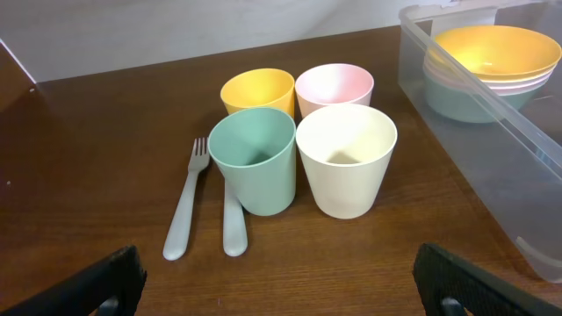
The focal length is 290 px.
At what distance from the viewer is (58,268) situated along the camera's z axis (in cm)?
27.4

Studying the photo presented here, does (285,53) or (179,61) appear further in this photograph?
(179,61)

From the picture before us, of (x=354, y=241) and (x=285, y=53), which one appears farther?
(x=285, y=53)

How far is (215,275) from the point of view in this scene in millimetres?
245

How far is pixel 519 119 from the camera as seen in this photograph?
0.19m

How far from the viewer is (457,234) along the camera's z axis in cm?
23.8

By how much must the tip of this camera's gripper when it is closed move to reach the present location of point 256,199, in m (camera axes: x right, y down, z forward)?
(-0.022, 0.003, 0.158)

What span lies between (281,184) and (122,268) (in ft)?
0.56

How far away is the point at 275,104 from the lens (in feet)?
0.92

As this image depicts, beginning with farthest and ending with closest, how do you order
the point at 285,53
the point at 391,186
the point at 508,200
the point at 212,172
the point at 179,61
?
the point at 179,61
the point at 285,53
the point at 212,172
the point at 391,186
the point at 508,200

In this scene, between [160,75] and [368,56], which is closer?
[368,56]

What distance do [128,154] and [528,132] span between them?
0.42m

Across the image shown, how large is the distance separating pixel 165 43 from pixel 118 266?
1.957 ft

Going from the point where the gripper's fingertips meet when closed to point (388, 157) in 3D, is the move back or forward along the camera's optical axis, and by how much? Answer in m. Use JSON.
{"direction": "forward", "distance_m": 0.115}

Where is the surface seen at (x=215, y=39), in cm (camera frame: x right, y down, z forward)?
(-13.5, -24.3, 57.6)

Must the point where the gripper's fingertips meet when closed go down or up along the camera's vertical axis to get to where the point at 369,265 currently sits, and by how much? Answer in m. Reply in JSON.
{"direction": "down", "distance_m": 0.053}

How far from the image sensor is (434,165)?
29.6cm

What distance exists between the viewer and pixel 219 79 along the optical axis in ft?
1.67

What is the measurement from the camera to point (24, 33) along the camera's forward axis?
56.4 cm

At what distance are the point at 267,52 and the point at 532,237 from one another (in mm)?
494

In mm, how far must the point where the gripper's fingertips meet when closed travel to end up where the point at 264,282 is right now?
156

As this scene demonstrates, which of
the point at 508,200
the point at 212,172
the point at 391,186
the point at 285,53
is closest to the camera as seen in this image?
the point at 508,200

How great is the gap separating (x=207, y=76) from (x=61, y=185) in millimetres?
285

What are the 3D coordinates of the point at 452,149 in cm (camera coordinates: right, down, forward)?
(17.6, -1.0, 29.3)

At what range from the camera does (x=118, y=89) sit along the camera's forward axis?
1.794 feet

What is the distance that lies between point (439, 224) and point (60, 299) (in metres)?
0.27

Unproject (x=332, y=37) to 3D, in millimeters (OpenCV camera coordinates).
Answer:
(99, -241, 564)
